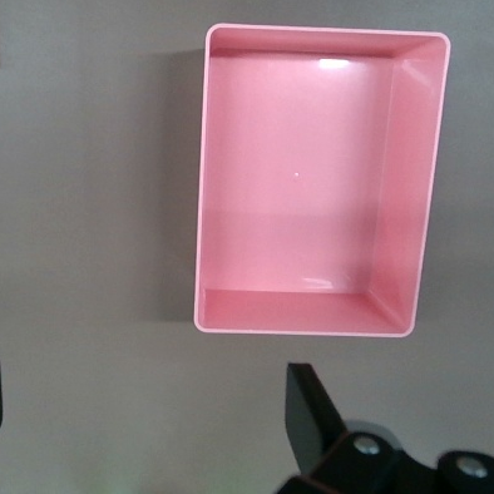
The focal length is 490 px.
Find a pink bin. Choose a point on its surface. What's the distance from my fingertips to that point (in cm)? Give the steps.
Where the fingertips would meet: at (148, 371), depth ≈ 16.4 cm
Pink bin: at (322, 117), depth ≈ 58.2 cm
Forward = object depth - fingertip depth = 58.2 - 16.4 = 41.8 cm
Right of the fingertips ≈ 18.2 cm
Down from the fingertips ≈ -15.3 cm
Straight-line distance = sqrt(forward^2 + right^2 + down^2) = sqrt(41.8^2 + 18.2^2 + (-15.3)^2) = 48.1 cm
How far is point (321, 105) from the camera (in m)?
0.580
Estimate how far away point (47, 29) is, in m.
0.564
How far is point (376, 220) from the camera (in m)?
0.605
